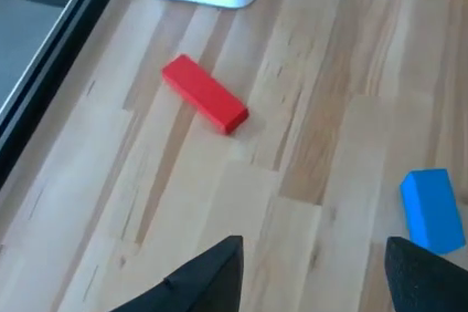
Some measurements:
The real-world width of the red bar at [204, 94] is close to 3.4 cm.
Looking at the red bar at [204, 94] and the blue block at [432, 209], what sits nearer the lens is the blue block.
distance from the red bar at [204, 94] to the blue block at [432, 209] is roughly 21.8 cm
